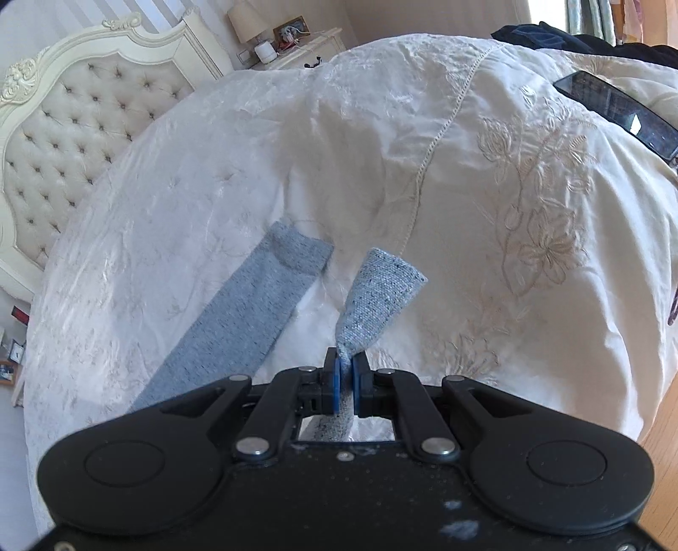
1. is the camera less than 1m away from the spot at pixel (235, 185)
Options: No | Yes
Yes
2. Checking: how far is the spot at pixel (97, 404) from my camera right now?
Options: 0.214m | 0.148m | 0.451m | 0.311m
0.451m
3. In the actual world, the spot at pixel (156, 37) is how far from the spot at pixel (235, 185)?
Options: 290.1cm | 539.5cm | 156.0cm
156.0cm
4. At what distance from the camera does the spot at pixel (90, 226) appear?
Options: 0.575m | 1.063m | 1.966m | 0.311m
1.063m
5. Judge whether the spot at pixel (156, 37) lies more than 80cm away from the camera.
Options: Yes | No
Yes
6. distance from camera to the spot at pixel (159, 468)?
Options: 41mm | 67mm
41mm
